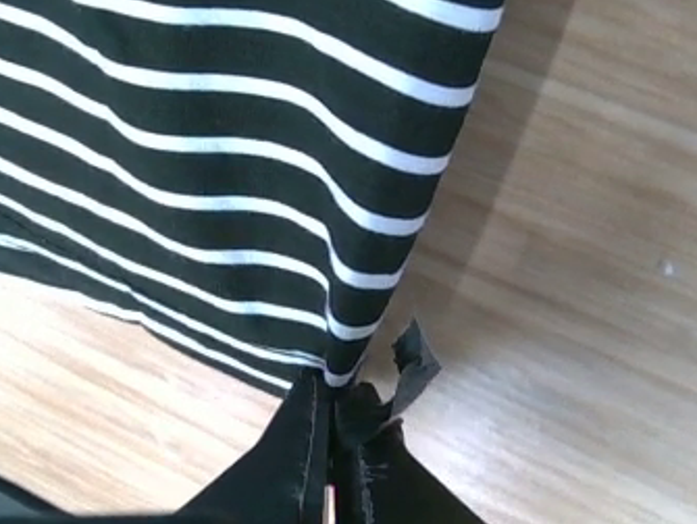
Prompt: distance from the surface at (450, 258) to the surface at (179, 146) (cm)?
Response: 5 cm

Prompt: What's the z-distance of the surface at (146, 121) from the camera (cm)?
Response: 13 cm

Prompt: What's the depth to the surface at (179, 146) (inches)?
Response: 5 in

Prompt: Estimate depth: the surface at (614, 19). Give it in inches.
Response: 4 in

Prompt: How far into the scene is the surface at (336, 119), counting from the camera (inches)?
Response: 5 in

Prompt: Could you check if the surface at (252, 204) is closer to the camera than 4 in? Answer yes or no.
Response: No

